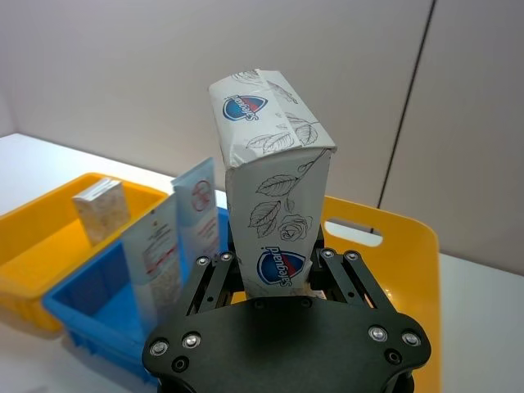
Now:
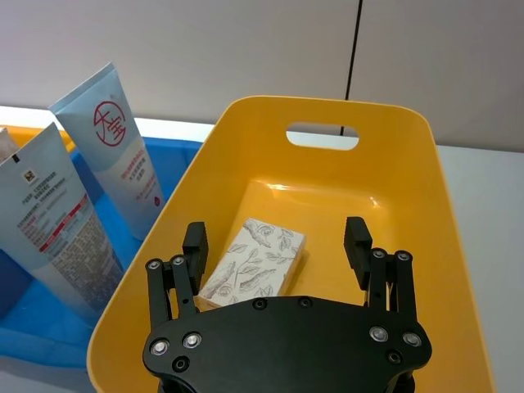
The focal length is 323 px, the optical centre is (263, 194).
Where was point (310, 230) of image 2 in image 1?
hidden
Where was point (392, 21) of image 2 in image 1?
[420, 152]
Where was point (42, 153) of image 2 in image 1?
[164, 210]
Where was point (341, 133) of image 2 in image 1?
[371, 232]
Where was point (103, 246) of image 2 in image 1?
[178, 281]
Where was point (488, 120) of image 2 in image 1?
[501, 242]
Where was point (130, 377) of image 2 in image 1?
hidden
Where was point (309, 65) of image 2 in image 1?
[350, 172]
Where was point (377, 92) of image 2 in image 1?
[405, 202]
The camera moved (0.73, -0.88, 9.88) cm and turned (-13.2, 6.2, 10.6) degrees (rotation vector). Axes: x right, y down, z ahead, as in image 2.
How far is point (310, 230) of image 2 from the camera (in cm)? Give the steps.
Same point in image 1: hidden, so can't triangulate
Depth by eye ≈ 36.0 cm
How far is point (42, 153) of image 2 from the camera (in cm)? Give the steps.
Same point in image 1: (164, 210)
Lens distortion: small
Corrected for the turn = (164, 210) rotated by (13.2, -6.2, -10.6) degrees = (121, 157)
Parallax in x = 121 − 42 = 79 px
Pixels from centre = 121 − 263 = -142 px
Depth = (focal length × move right − pixels from centre × move ahead) ÷ parallax = (323 × 0.73 − (-142) × 9.88) ÷ 79 = (235.79 − (-1402.96)) ÷ 79 = 1638.75 ÷ 79 = 20.7 cm
